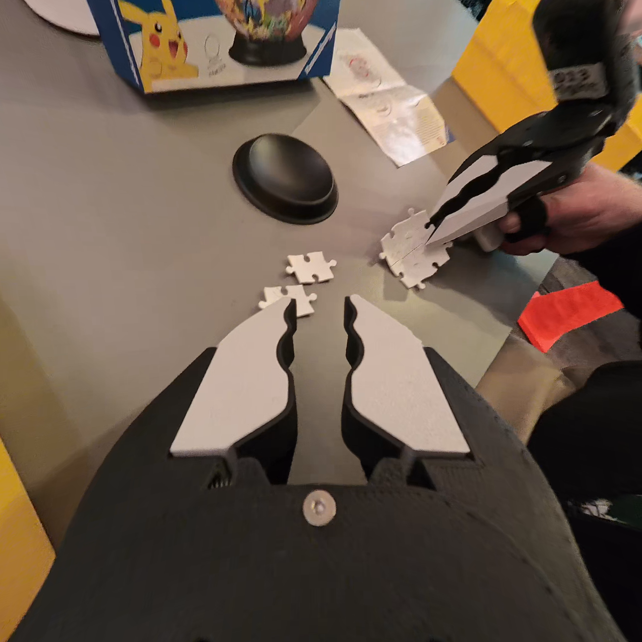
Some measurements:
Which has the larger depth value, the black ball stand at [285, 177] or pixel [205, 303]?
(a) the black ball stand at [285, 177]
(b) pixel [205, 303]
(a) the black ball stand at [285, 177]
